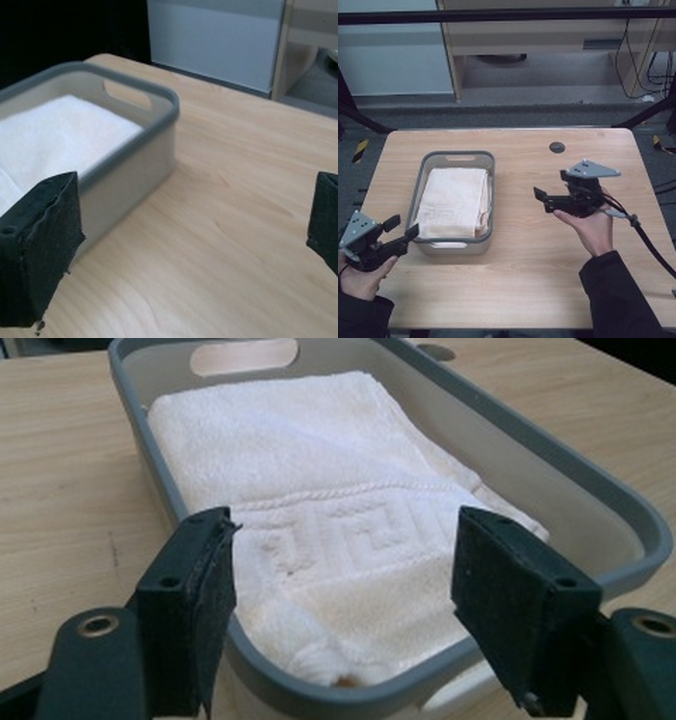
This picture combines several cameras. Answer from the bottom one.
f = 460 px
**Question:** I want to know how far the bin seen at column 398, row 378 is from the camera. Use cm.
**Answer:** approximately 32.9 cm

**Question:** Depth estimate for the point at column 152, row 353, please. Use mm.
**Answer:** approximately 284 mm

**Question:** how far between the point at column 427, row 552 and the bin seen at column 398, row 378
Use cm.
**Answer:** approximately 16.2 cm

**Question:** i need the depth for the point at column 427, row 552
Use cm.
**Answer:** approximately 21.8 cm

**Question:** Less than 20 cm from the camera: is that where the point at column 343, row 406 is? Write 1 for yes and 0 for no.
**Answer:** 0

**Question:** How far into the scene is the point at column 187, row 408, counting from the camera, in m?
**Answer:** approximately 0.254 m

